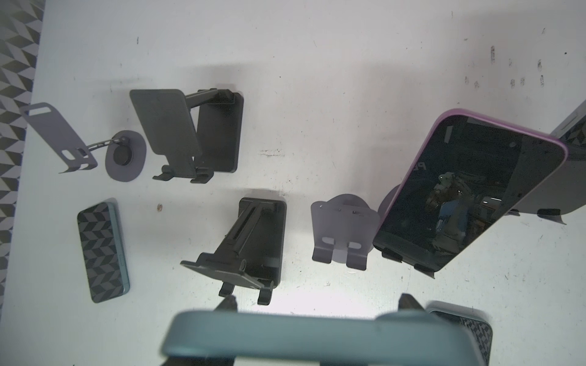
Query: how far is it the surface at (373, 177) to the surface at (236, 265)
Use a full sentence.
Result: The real-world distance between the surface at (373, 177) and the surface at (236, 265) is approximately 193 mm.
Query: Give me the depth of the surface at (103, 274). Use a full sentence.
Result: Relative to the camera, the surface at (103, 274) sits at a depth of 332 mm.
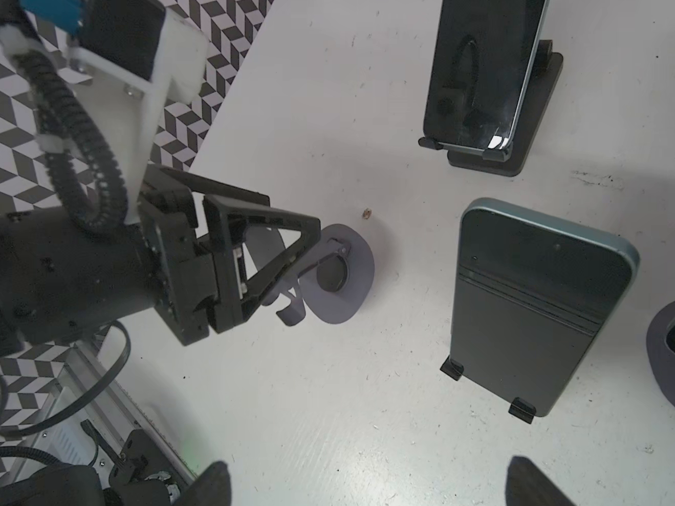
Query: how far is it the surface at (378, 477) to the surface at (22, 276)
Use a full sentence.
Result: The real-world distance between the surface at (378, 477) and the surface at (22, 276) is approximately 270 mm.
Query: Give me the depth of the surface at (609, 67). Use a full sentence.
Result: Relative to the camera, the surface at (609, 67) sits at a depth of 297 mm.
